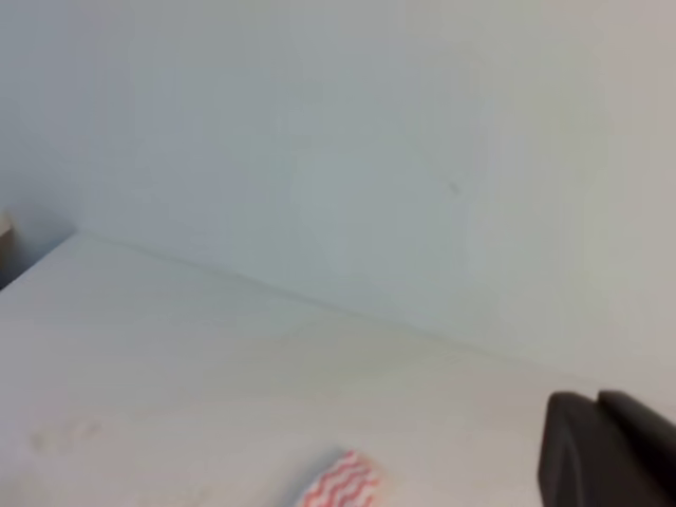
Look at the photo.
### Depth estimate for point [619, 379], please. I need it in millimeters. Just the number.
610

